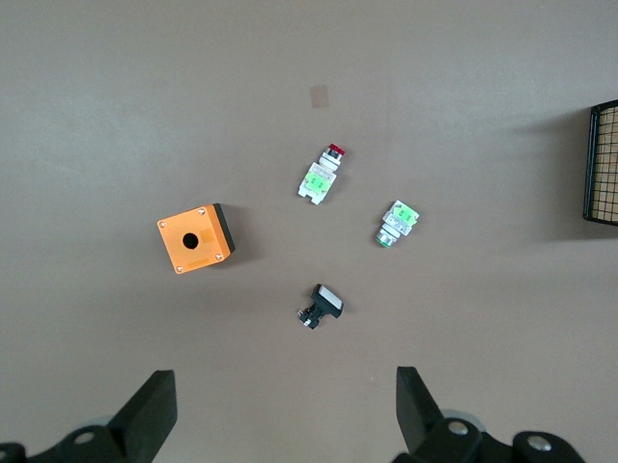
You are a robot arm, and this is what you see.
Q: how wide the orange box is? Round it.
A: roughly 9 centimeters
